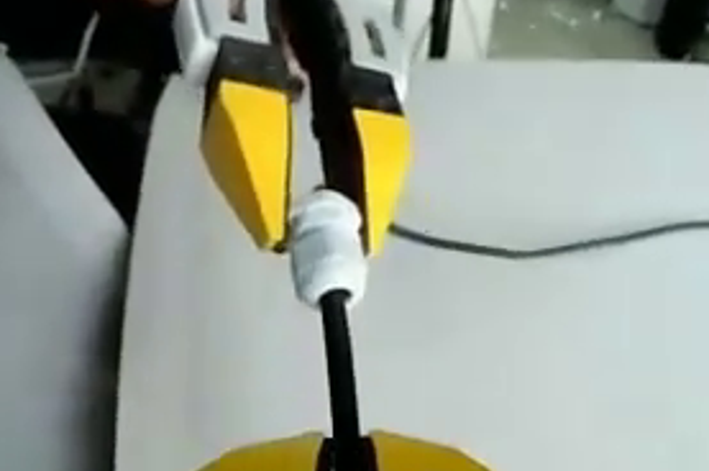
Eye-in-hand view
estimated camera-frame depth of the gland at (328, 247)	13.7 cm
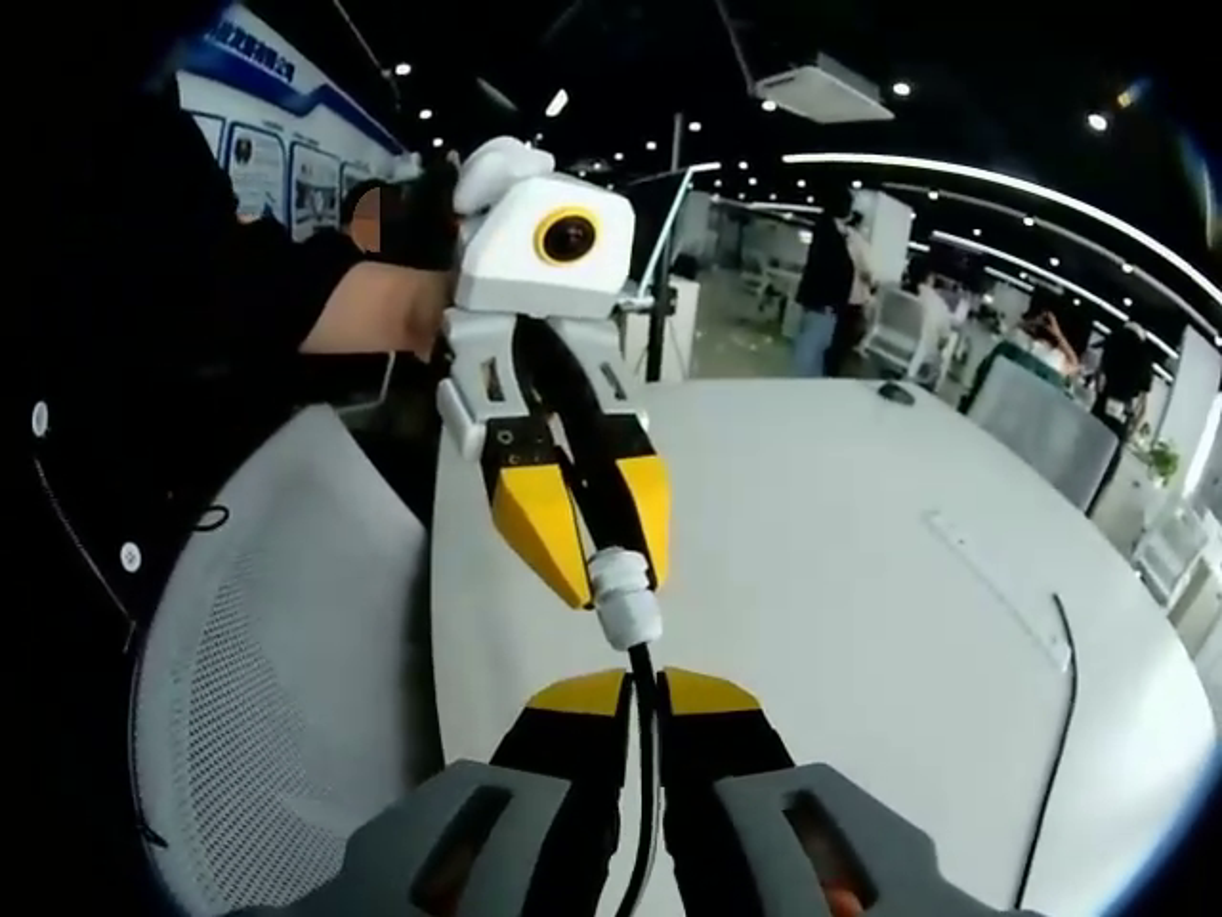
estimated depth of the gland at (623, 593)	12.0 cm
